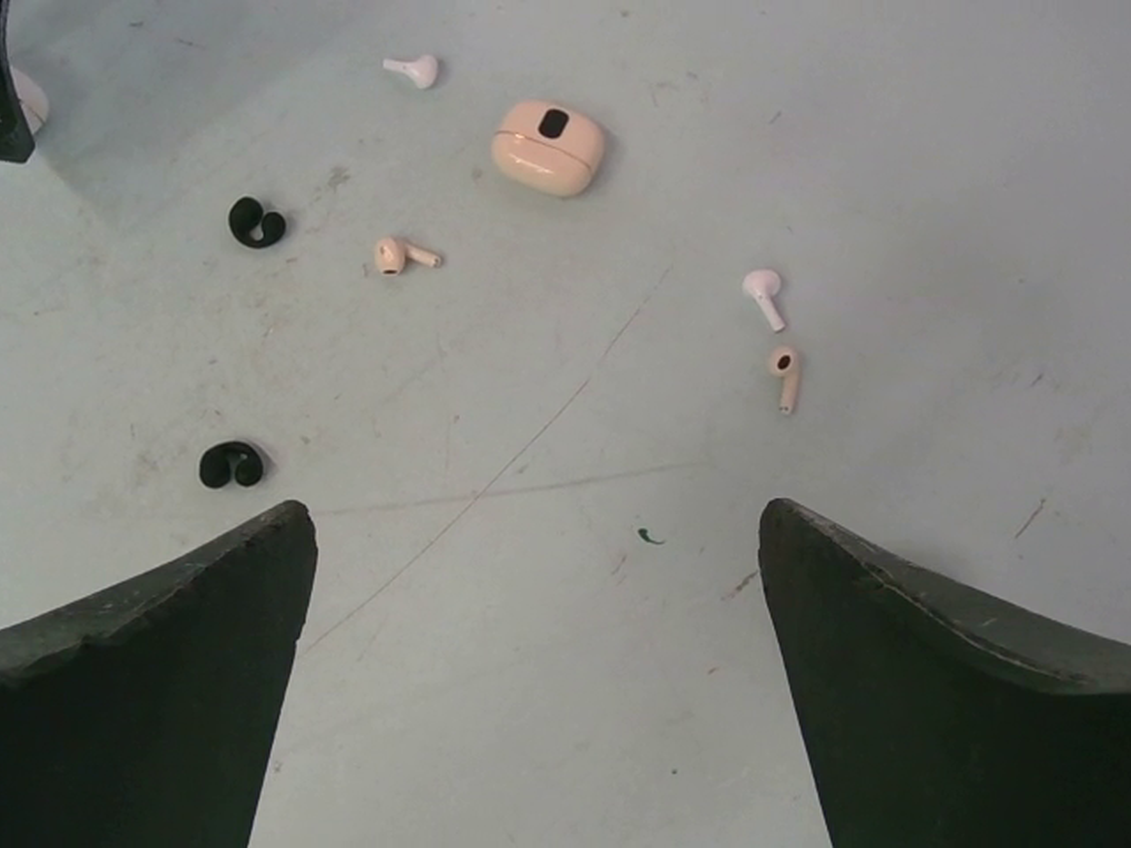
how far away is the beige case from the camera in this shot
I'd say 0.374 m.
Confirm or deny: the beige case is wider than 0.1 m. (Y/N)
N
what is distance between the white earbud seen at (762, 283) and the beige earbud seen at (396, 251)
Around 0.178 m.
